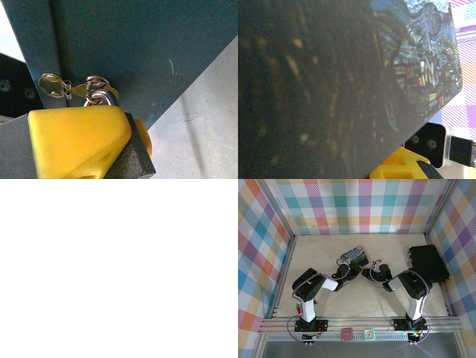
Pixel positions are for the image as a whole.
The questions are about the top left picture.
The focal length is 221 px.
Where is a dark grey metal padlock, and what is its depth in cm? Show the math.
Position in the image: (135, 164)
Endpoints: (116, 159), (154, 173)
Size in pixels = sqrt((154 - 116)^2 + (173 - 159)^2) = 40 px
True size ≈ 1.5 cm
Distance from the camera = focal length * true size / size in pixels = 221 * 1.5 / 40 = 8.3 cm
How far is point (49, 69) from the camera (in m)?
0.095
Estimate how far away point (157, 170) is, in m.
0.182
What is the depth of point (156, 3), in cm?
7.2
